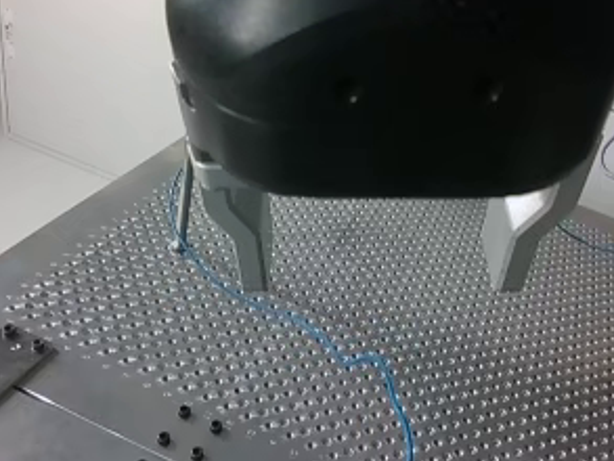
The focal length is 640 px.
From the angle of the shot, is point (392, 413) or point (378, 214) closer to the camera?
point (392, 413)

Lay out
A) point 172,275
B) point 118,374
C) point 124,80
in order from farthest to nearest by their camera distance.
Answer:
1. point 124,80
2. point 172,275
3. point 118,374

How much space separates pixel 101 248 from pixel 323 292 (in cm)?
24.2

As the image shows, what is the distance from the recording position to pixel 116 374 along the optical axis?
21.84 inches

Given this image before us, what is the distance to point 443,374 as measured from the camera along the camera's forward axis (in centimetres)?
63.4

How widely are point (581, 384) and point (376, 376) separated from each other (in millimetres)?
230

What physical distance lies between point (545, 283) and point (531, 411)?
235 millimetres

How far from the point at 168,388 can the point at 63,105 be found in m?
1.566

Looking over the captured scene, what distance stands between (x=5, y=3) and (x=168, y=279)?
1507 mm

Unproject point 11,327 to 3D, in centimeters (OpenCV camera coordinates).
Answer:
(-25.8, 8.5, 56.8)

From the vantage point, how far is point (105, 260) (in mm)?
672

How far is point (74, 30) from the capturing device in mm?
1776

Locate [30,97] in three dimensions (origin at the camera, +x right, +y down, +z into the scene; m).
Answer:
(-0.821, -0.395, 1.949)

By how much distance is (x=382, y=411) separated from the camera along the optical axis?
0.578 metres

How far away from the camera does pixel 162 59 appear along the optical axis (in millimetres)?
1715

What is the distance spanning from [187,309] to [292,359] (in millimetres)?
117

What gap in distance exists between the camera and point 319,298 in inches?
27.23

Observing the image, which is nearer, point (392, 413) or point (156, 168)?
point (392, 413)

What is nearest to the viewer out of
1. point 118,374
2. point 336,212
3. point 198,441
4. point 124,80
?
point 198,441

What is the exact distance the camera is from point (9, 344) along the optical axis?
55.2 cm

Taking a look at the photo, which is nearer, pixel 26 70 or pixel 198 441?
pixel 198 441

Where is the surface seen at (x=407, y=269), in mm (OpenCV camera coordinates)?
(123, 47, 769)

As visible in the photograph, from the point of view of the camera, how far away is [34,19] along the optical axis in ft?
5.935
